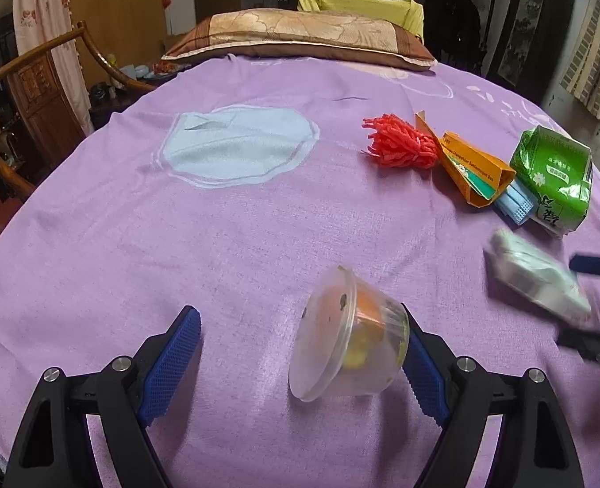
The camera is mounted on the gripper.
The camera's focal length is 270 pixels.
Question: What's the distance from my viewpoint to the spot at x=288, y=107? Round it.
Answer: 29 cm

Question: Tell me if the spot at x=428, y=431 is nearer to the camera than 4 cm.
Answer: no

Question: The spot at x=431, y=230 is how far from the camera? Round it.
Answer: 18 cm

Question: Find which of the spot at x=277, y=303 and the spot at x=165, y=438 lies farther from the camera.
Answer: the spot at x=277, y=303

